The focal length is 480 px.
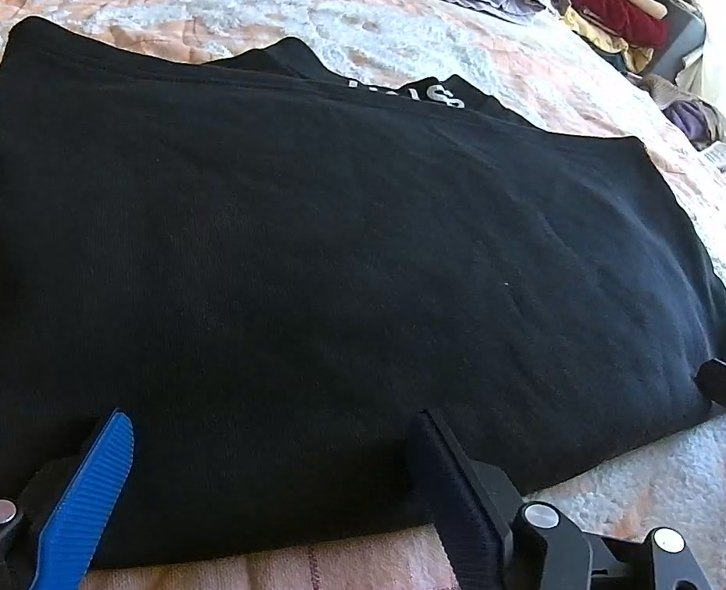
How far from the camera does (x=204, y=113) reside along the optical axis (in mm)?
176

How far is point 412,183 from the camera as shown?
0.193 m

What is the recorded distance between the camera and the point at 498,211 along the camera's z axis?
0.200 metres

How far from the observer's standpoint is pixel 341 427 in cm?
11.7

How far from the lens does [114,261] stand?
11.6 cm

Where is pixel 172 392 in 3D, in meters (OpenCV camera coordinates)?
(-0.045, 0.023, 0.106)

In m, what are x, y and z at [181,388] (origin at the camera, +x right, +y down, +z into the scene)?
(-0.043, 0.023, 0.108)

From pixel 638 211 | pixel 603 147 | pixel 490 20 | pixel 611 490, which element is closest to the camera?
pixel 611 490

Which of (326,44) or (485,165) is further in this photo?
(326,44)

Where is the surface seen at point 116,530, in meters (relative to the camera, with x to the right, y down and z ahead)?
(-0.053, 0.054, 0.088)

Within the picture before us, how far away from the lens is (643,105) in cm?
64.8

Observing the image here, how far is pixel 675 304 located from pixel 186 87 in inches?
10.13

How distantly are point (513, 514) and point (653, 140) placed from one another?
61.3 centimetres

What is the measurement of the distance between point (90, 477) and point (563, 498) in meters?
0.146

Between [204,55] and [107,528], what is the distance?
0.269m

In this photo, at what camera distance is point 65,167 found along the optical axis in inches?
5.10

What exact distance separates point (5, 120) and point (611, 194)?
30.6 cm

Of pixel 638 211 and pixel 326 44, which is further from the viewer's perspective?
pixel 326 44

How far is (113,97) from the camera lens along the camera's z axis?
0.521ft

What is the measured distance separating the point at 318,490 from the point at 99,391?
5.7 cm

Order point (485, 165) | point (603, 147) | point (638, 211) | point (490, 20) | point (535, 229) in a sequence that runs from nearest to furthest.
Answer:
point (535, 229), point (485, 165), point (638, 211), point (603, 147), point (490, 20)

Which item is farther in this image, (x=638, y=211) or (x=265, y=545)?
(x=638, y=211)

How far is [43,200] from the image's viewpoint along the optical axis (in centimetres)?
11.9
